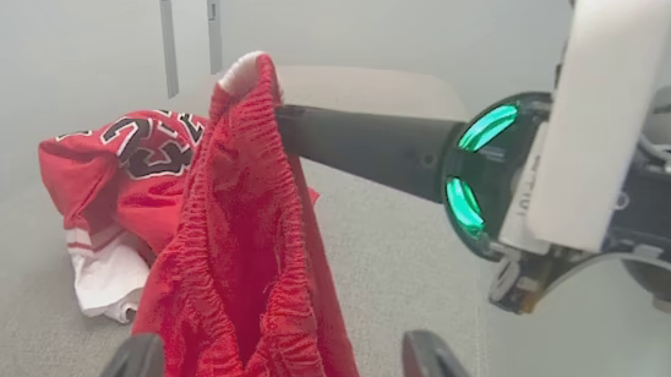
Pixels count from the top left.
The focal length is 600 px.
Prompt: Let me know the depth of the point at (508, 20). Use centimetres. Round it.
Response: 137 centimetres

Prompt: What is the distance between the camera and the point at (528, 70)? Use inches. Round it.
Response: 55 inches

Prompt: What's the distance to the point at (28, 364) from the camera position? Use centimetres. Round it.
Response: 39 centimetres

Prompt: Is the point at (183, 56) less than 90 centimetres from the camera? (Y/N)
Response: N

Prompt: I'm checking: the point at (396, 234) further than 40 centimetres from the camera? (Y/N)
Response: Y

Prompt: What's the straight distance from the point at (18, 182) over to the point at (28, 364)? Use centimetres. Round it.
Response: 75 centimetres

